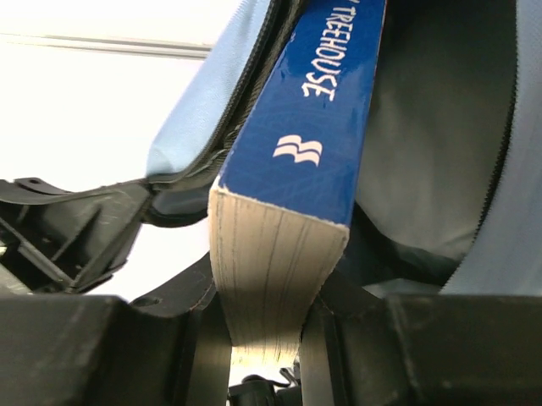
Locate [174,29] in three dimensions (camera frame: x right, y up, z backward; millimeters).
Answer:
(-227, 406, -769)

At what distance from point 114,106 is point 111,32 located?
166 mm

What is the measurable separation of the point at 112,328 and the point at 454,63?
250 mm

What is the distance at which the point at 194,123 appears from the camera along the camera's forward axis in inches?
7.23

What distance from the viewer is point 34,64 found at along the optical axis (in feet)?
2.435

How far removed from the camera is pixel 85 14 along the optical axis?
69.3 cm

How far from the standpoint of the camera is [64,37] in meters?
0.745

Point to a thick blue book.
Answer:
(305, 128)

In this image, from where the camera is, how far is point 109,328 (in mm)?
33

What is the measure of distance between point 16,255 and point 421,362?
0.862ft

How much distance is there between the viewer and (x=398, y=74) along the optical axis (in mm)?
250

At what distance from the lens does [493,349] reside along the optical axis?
0.031 m

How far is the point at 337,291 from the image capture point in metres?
0.085

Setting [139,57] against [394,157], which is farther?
[139,57]

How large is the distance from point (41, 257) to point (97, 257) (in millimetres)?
35

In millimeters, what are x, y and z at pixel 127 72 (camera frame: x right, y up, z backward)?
(-350, 316, -797)

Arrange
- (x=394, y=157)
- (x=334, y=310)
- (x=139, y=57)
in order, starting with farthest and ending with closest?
(x=139, y=57) > (x=394, y=157) > (x=334, y=310)

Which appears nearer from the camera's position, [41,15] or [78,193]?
[78,193]
